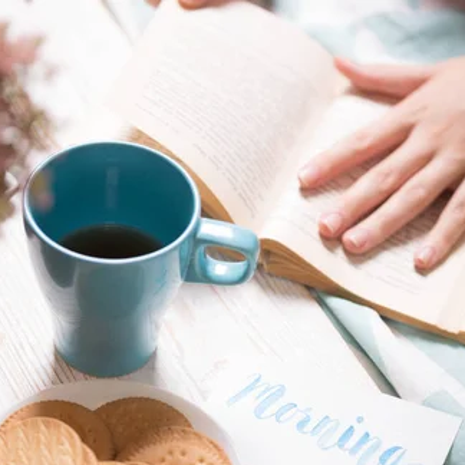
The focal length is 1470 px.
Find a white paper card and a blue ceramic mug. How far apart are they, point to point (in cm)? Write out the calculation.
White paper card: pixel (335, 435), depth ≈ 74.1 cm
Blue ceramic mug: pixel (121, 249), depth ≈ 73.8 cm
Difference in the image plane ≈ 14.2 cm
Depth difference = 74.1 - 73.8 = 0.3 cm
Distance = √(difference in the image plane² + depth difference²) = √(14.2² + 0.3²) = 14.2 cm
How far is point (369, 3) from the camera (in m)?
1.042
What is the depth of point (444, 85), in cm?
90.3
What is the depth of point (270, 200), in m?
0.848
